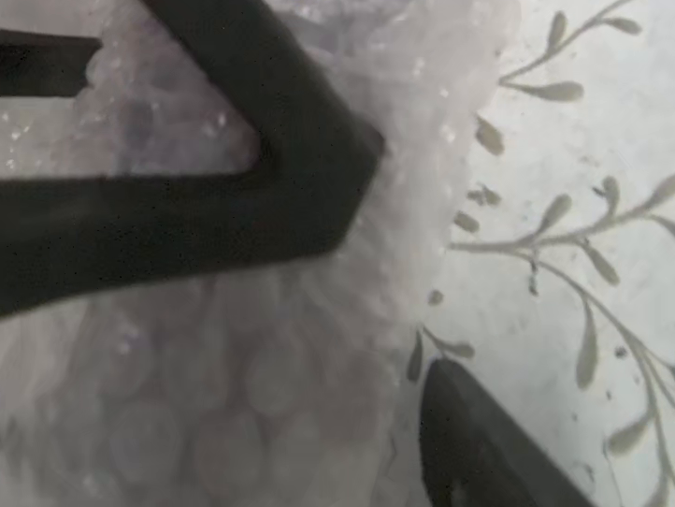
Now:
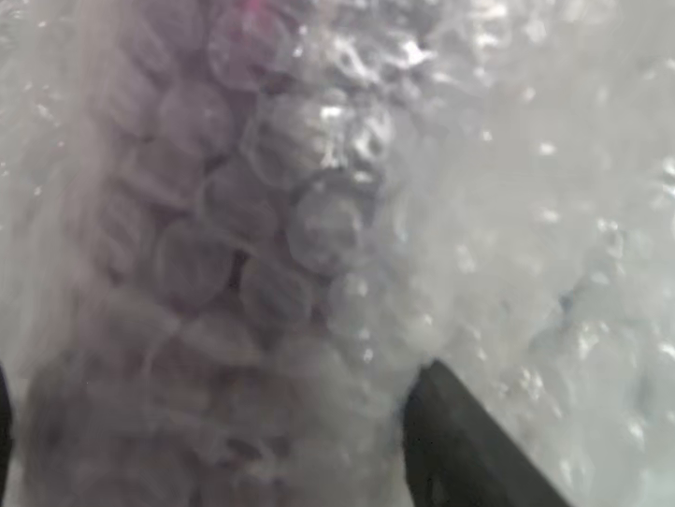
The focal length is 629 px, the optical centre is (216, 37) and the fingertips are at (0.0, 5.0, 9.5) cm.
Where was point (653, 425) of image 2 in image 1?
[386, 333]
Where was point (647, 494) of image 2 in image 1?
[379, 390]
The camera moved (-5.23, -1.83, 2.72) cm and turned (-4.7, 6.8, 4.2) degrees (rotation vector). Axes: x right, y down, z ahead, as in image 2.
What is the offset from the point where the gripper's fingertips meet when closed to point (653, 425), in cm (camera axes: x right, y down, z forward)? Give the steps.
In image 1: (386, 333)
Lens distortion: small
With the camera's turn undone = (386, 333) rotated by (4.7, -6.8, -4.2) degrees = (322, 256)
Parallax in x = 322 - 653 = -331 px
Pixels from centre = 322 - 216 = 106 px
Depth = (focal length * move right - pixels from centre * move ahead) / parallax = (629 * (-5.23) - 106 * 2.72) / (-331) = (-3289.67 - 288.32) / (-331) = -3577.99 / (-331) = 10.8 cm
Right of the camera: about 7.6 cm
Down from the camera: about 6.3 cm
Offset = (right, down, depth) - fingertips = (7.6, 6.3, 10.8) - (0.0, 5.0, 9.5) = (7.6, 1.3, 1.3) cm
Between the fingers? no
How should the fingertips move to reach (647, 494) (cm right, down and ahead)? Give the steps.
In image 1: (379, 390)
Lens distortion: small
With the camera's turn undone = (379, 390) rotated by (4.7, -6.8, -4.2) degrees = (318, 308)
Parallax in x = 318 - 647 = -329 px
Pixels from centre = 318 - 216 = 102 px
Depth = (focal length * move right - pixels from centre * move ahead) / parallax = (629 * (-5.23) - 102 * 2.72) / (-329) = (-3289.67 - 277.44) / (-329) = -3567.11 / (-329) = 10.8 cm
Right of the camera: about 7.4 cm
Down from the camera: about 7.3 cm
Offset = (right, down, depth) - fingertips = (7.4, 7.3, 10.8) - (0.0, 5.0, 9.5) = (7.4, 2.3, 1.3) cm
Between the fingers? no
